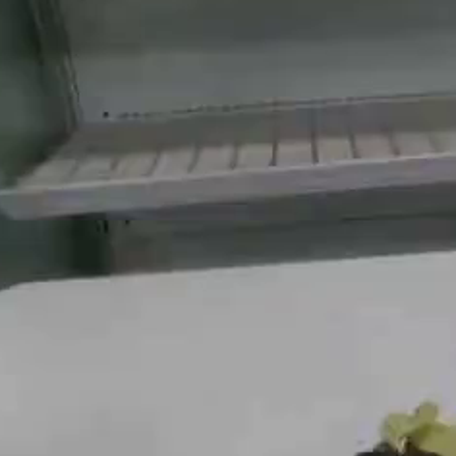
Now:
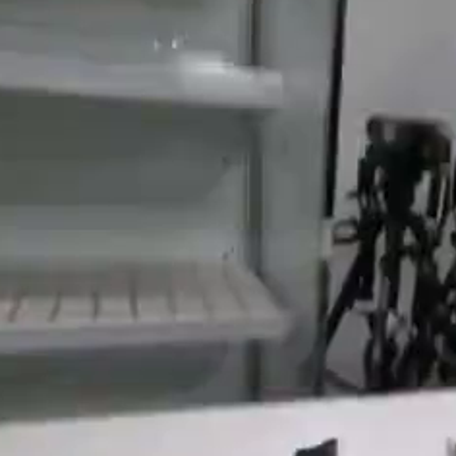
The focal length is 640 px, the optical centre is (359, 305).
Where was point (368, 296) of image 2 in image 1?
out of view
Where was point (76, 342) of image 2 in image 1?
[430, 177]
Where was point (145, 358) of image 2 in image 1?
[450, 200]
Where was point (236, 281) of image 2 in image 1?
out of view
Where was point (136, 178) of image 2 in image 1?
out of view
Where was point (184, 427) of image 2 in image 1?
out of view
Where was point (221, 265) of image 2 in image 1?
out of view
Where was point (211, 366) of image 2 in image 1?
out of view
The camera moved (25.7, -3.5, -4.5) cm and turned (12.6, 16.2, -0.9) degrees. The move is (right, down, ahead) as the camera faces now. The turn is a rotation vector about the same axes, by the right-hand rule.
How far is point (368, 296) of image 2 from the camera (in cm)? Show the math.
In image 1: out of view, so can't triangulate
Depth by eye: about 137.4 cm
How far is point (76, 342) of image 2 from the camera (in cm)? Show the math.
In image 1: (430, 177)
Lens distortion: small
Corrected for the turn = (430, 177) rotated by (-12.6, -16.2, 0.9) degrees = (248, 320)
Disparity in x = 248 - 76 = 172 px
Pixels from centre = 248 - 359 = -111 px
Depth = (focal length * move right - pixels from centre * move ahead) / disparity = (640 * 25.7 - (-111) * (-4.5)) / 172 = (16448 - 499.5) / 172 = 15948.5 / 172 = 92.7 cm
